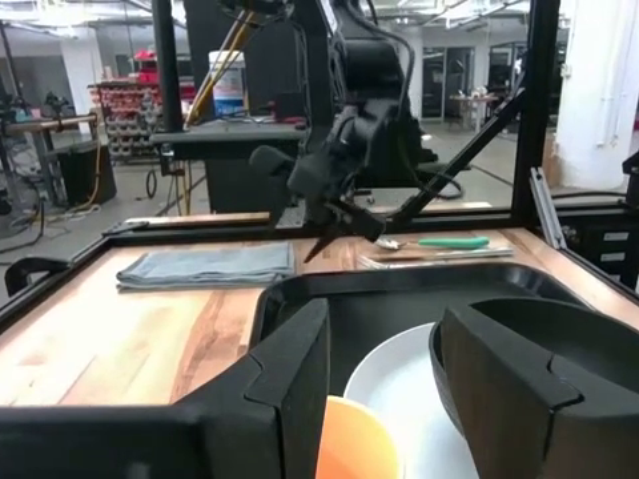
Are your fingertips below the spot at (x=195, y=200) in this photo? Yes.
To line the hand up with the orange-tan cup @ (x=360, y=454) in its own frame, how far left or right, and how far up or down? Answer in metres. Move the gripper 0.004 metres to the left and 0.116 metres down.
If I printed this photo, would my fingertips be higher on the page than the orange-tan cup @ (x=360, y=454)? Yes.
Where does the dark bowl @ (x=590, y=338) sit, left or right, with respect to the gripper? Right, as far as I can tell.
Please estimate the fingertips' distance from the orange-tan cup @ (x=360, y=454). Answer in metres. That's about 0.135 metres.
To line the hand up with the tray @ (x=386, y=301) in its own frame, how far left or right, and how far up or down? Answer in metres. In the gripper's own frame, pointing the fingers straight at the tray @ (x=386, y=301) calls for a shift of 0.037 metres to the right and 0.196 metres down.
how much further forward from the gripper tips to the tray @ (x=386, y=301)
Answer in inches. 15.1 inches or so.
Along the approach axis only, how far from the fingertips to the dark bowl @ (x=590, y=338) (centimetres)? That'd be 18.4 centimetres.
